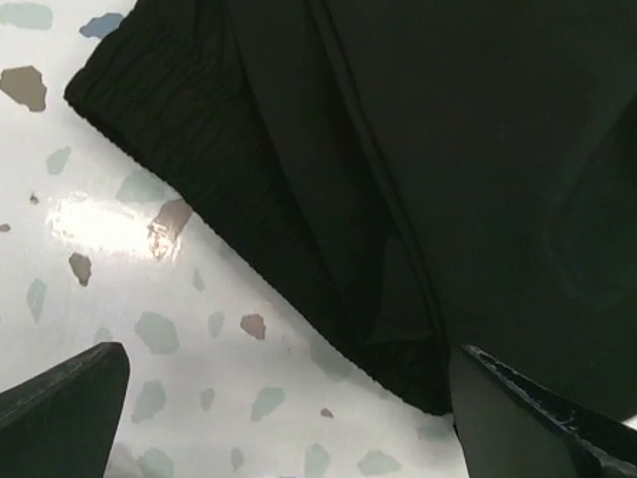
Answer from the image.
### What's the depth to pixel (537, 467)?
Roughly 3.5 in.

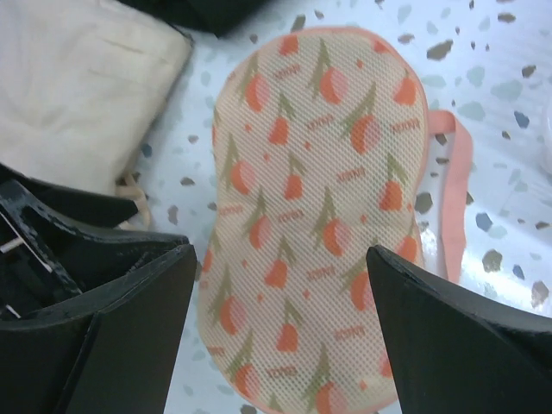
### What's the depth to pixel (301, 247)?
Roughly 10.5 in.

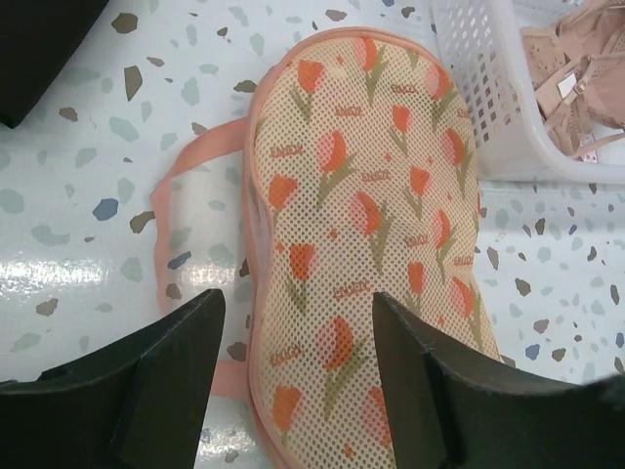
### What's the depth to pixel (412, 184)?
Roughly 10.5 in.

